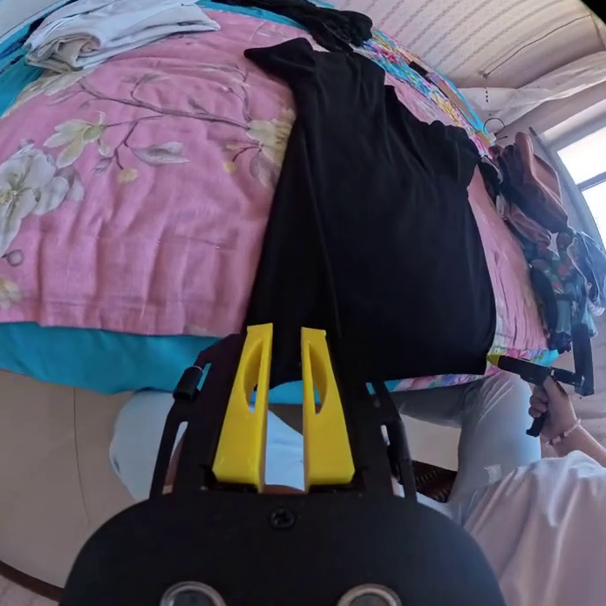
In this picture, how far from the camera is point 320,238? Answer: 0.223m
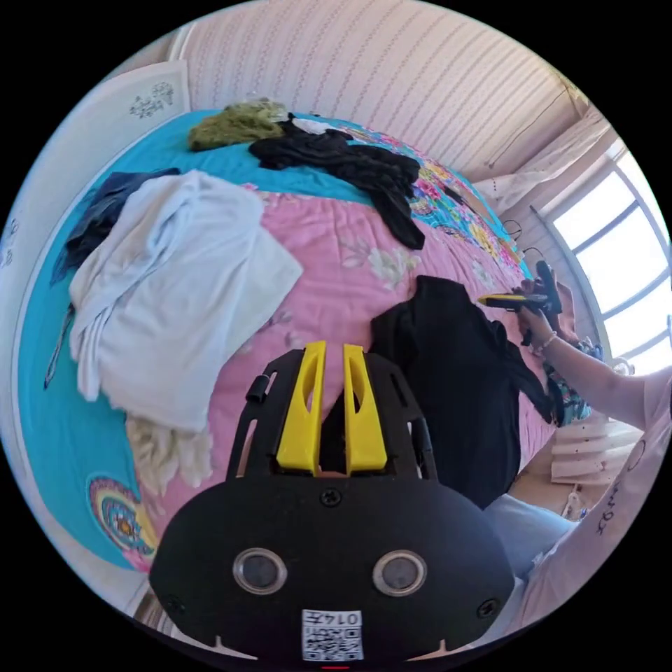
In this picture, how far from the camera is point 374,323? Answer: 0.313m
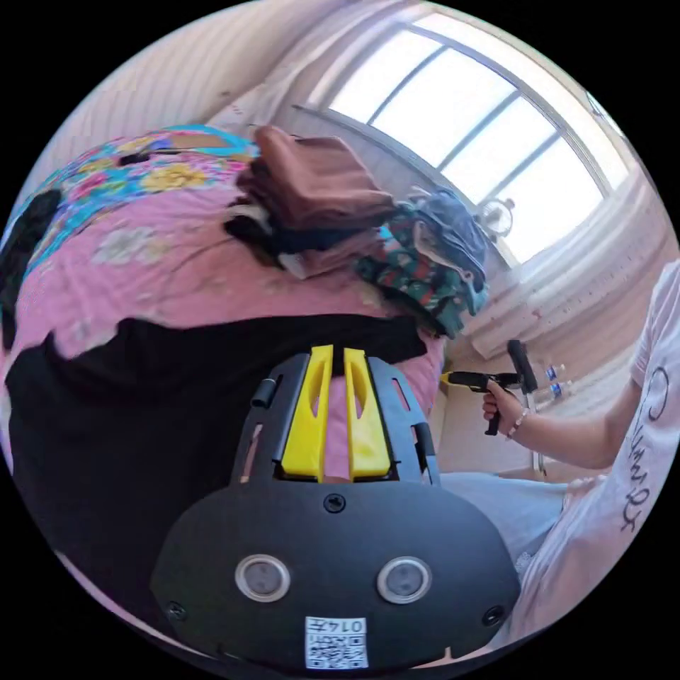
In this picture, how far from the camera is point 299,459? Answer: 0.062m
